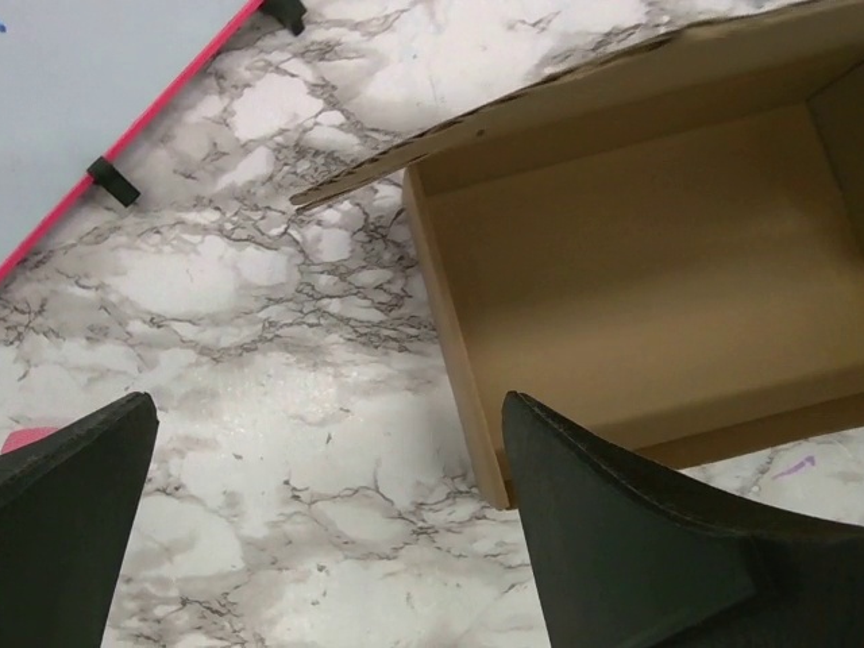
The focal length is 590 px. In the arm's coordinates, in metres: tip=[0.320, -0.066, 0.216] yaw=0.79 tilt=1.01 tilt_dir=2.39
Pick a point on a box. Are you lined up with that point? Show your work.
Box: at (666, 205)
Where the gripper would land if it went straight down: (354, 410)
Offset right in the picture: about 0.189 m
Offset up in the picture: about 0.122 m
Picture right, in the arm's axes = (cos(yaw), sin(yaw)) = (cos(0.79), sin(0.79)) = (0.704, 0.710)
Picture up, in the arm's axes = (-sin(yaw), cos(yaw)) = (-0.710, 0.704)
Move = offset right * picture right + offset up * picture up = 0.189 * (0.704, 0.710) + 0.122 * (-0.710, 0.704) = (0.046, 0.220) m
Target = tip + move = (0.320, -0.066) + (0.046, 0.220) = (0.366, 0.154) m
Length of the move = sqrt(0.046^2 + 0.220^2) = 0.225 m
Lined up (within 0.02 m)? 0.225 >= 0.02, so no
